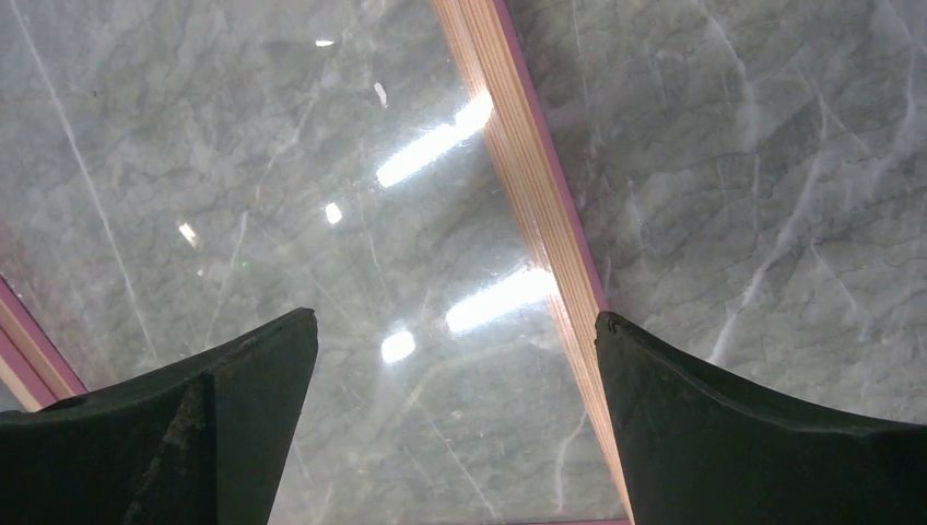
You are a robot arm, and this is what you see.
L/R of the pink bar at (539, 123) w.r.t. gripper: right
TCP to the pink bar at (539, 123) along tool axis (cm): 5.0
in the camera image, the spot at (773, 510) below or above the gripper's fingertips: below
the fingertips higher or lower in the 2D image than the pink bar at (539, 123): lower
